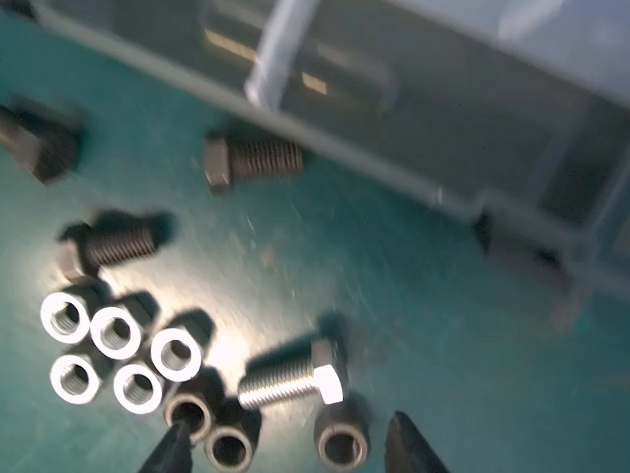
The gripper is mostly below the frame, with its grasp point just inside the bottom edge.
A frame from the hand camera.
Q: Are the gripper fingertips closer than 0.087 metres to the silver screw at 308,375?
A: Yes
Q: Using the camera on my hand, how far up or down is the dark screw at 257,159 from where I point in m?
A: In the wrist camera image, the vertical offset of the dark screw at 257,159 from the gripper's pointing line is 0.050 metres up.
Q: The nut at 122,321 — depth in m?
A: The camera's distance to the nut at 122,321 comes out to 0.184 metres.
Q: Please report the distance between the lens and the dark screw at 257,159. (Unit: m)
A: The distance from the camera to the dark screw at 257,159 is 0.153 metres.
